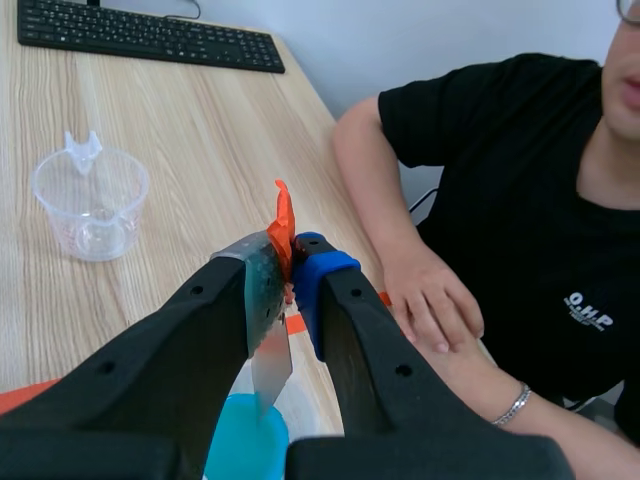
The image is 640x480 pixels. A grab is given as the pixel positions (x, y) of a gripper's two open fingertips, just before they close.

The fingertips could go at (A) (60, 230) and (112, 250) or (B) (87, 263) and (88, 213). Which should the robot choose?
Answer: B

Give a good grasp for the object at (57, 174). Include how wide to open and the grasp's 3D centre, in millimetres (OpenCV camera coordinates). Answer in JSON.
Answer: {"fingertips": [[103, 217], [153, 235]], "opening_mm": 48, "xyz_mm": [-186, -11, 367]}

